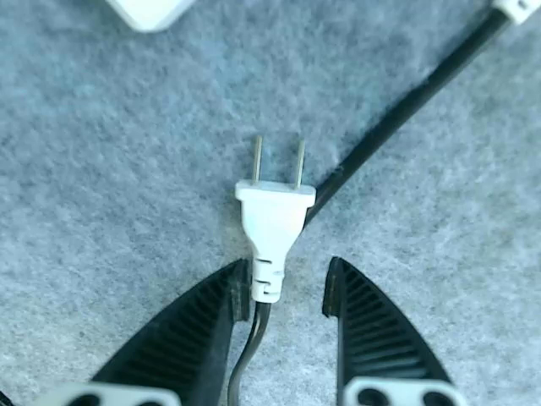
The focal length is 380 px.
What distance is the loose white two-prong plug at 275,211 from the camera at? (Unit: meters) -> Somewhere near 0.112 meters.
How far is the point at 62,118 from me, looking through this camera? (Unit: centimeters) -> 11.5 centimeters, roughly.
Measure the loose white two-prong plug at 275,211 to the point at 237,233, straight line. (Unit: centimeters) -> My estimate is 2.5 centimeters.
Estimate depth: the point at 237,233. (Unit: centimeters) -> Maybe 13.1 centimeters.
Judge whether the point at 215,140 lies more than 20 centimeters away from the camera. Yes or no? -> no
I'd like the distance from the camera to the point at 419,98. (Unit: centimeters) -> Somewhere near 11.0 centimeters.
